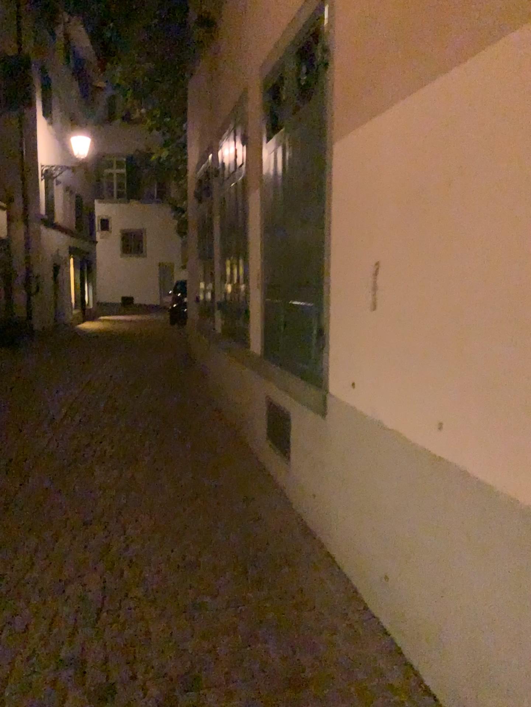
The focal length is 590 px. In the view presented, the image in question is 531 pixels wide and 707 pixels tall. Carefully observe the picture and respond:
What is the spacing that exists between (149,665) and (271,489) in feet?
6.03

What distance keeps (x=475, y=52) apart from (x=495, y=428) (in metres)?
1.15

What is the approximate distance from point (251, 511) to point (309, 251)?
5.43 ft

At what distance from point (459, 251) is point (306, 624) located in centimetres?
169

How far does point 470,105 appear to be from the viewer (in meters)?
1.83

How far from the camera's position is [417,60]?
85.3 inches

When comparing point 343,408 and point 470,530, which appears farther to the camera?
point 343,408

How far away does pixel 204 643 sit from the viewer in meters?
2.44

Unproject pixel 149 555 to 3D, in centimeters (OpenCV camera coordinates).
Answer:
(-62, 113, 317)

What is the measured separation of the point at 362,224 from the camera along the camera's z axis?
8.82ft

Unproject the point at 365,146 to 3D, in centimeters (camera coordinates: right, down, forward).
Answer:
(45, -89, 263)

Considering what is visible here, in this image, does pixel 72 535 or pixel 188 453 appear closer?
pixel 72 535

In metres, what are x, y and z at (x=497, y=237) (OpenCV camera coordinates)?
(0.68, -0.31, 1.71)

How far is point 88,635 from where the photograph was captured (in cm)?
249

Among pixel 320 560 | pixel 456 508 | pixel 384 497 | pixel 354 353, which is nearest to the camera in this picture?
pixel 456 508

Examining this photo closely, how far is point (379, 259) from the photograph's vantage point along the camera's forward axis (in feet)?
8.29

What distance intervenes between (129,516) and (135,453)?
1.07 m

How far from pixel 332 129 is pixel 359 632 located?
2.41 m

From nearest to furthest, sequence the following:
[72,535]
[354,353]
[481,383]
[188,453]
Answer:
[481,383], [354,353], [72,535], [188,453]

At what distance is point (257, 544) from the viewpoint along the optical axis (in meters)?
3.27

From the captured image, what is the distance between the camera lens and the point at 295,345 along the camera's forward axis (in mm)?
3887

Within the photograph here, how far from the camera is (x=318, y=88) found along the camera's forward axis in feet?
10.9

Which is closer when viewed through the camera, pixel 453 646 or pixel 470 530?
pixel 470 530
